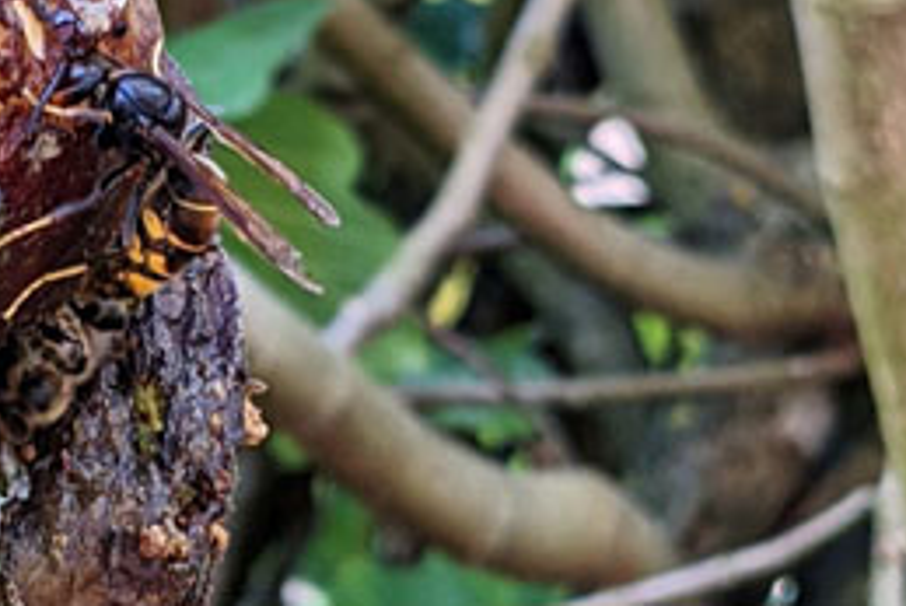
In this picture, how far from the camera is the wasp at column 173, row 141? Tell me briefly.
The wasp at column 173, row 141 sits about 206 mm away.
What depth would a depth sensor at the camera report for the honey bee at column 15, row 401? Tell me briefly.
215 mm, roughly.
